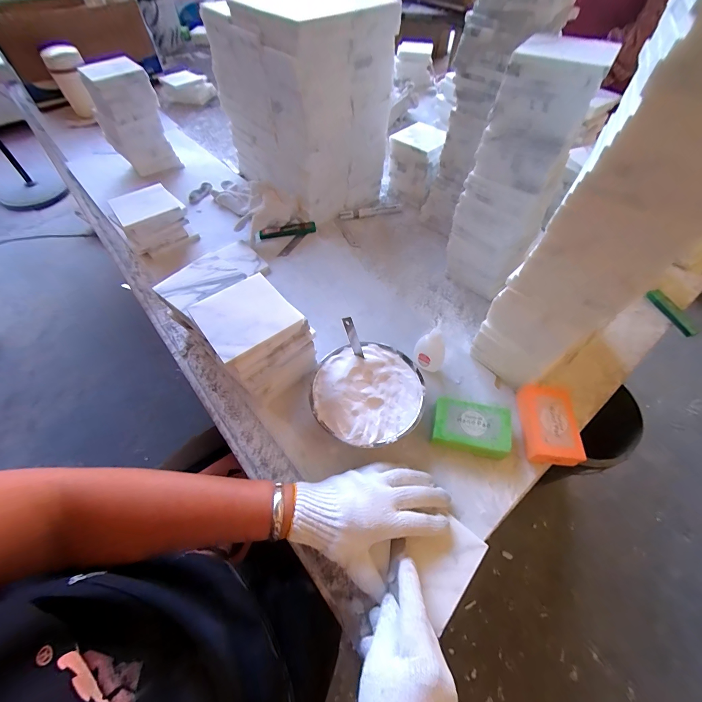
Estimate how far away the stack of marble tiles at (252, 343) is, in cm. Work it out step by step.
Edge pixels: (226, 288), (292, 385)
True span ≈ 15.3 cm
Apparent span = √((292 - 226)² + (385 - 288)²) = 117 px
Focal length ≈ 340 px
Distance = focal length × true span / apparent span = 340 × 15.3 / 117 = 44.5 cm
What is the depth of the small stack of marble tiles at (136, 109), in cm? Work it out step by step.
Edge pixels: (108, 59), (152, 175)
True span ≈ 27.6 cm
Apparent span = √((152 - 108)² + (175 - 59)²) = 124 px
Distance = focal length × true span / apparent span = 340 × 27.6 / 124 = 75.7 cm
